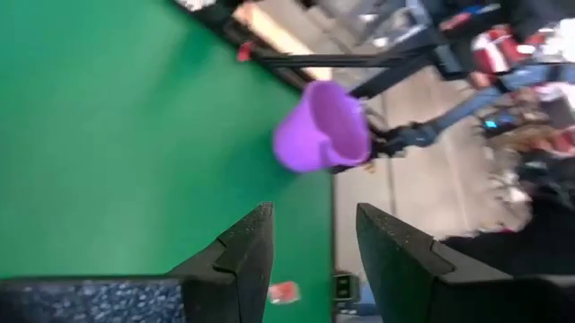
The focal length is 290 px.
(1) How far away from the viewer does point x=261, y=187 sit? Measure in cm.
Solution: Close to 51.8 centimetres.
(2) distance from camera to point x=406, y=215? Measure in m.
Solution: Looks like 2.476 metres.
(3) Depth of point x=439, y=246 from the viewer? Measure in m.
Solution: 0.072 metres or so.
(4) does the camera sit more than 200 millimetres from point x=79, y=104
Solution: Yes
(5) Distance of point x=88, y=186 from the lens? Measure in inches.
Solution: Approximately 13.4 inches.
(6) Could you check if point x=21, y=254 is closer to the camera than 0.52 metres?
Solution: Yes
